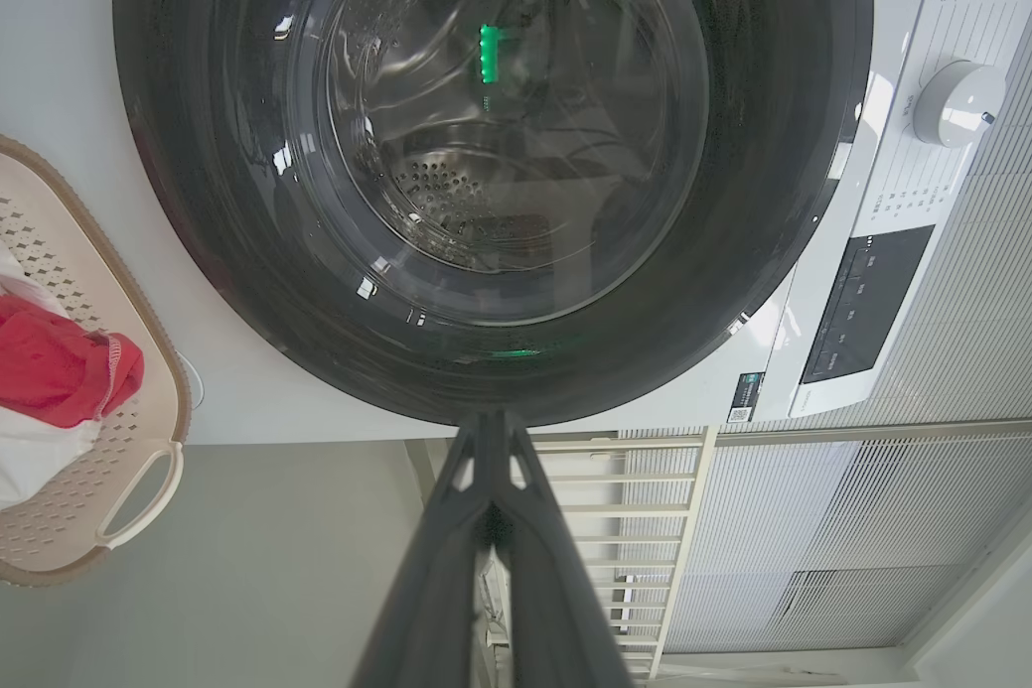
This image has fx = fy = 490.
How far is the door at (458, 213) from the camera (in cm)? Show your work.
Real size ≈ 46.9 cm
Endpoints: (165, 213), (823, 213)
Apparent size = 823 − 165 = 658 px
Distance from the camera = focal length × real size ÷ apparent size = 490 × 46.9 ÷ 658 = 34.9 cm
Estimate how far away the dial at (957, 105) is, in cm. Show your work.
Real size ≈ 5.6 cm
Endpoints: (947, 146), (969, 60)
Apparent size = √((969 − 947)² + (146 − 60)²) = 89 px
Distance from the camera = focal length × real size ÷ apparent size = 490 × 5.6 ÷ 89 = 30.8 cm
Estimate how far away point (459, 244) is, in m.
0.417
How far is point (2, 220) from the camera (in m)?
0.360
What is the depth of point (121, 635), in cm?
52.7
